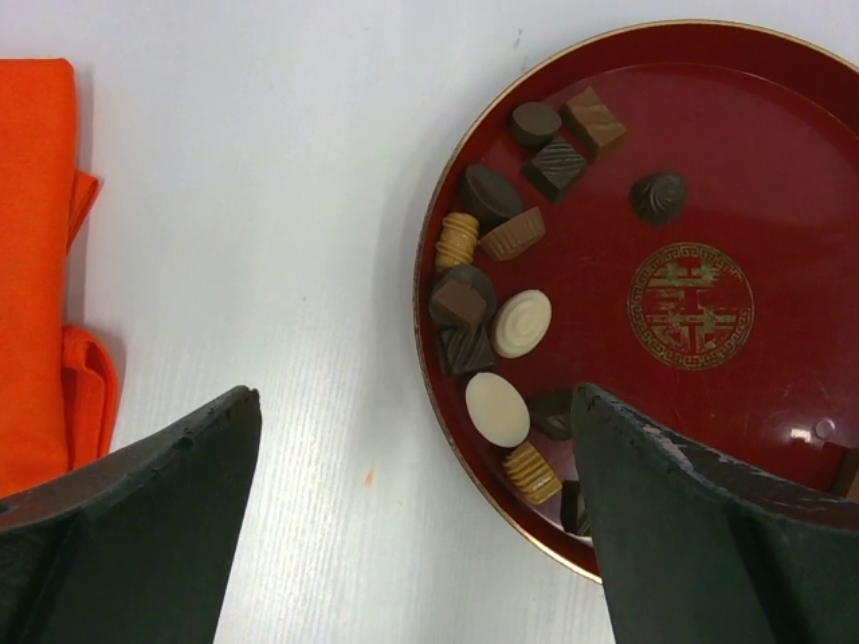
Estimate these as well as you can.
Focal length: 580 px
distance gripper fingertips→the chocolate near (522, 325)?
Around 16.4 cm, I'd say.
